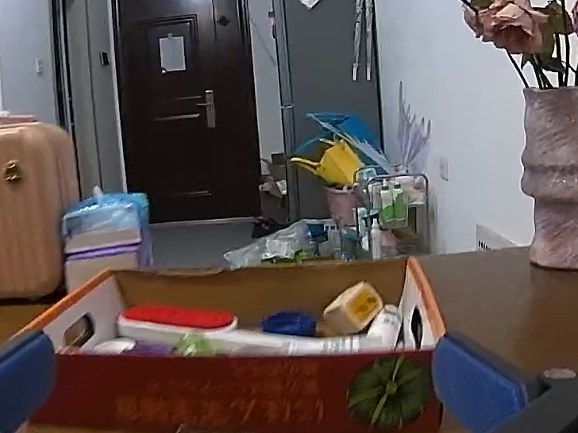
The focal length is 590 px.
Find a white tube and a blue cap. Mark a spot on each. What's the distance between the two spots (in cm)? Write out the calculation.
White tube: pixel (383, 327), depth ≈ 53.0 cm
Blue cap: pixel (288, 323), depth ≈ 58.1 cm
Difference across the image ≈ 8.6 cm
Depth difference = 58.1 - 53.0 = 5.1 cm
Total distance = √(difference across the image² + depth difference²) = √(8.6² + 5.1²) = 10.0 cm
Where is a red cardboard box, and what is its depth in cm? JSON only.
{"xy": [236, 407], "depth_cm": 40.1}
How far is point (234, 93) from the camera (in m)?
4.998
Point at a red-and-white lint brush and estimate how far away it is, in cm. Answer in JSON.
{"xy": [177, 321], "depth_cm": 57.7}
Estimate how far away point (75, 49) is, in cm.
421.6
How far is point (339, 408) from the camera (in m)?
0.390
